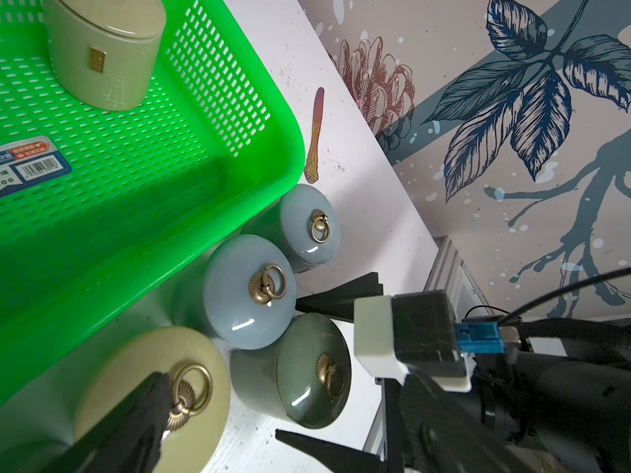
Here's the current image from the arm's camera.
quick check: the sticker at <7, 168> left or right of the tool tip Left!
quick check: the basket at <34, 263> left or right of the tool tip Left!
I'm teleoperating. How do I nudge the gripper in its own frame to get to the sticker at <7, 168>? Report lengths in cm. The TCP reaches the sticker at <7, 168> after a tool-frame translation of 21.2 cm left, 3.7 cm up and 13.7 cm forward.
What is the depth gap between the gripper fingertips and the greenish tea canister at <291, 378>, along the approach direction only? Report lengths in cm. 6.5 cm ahead.
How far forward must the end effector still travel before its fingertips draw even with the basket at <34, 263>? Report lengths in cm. About 10.0 cm, forward only.
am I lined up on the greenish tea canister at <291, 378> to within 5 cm No.
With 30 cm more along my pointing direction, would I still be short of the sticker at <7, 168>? No.
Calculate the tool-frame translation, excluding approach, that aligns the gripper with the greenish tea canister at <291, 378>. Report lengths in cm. Move the gripper 0.2 cm right and 9.0 cm down.
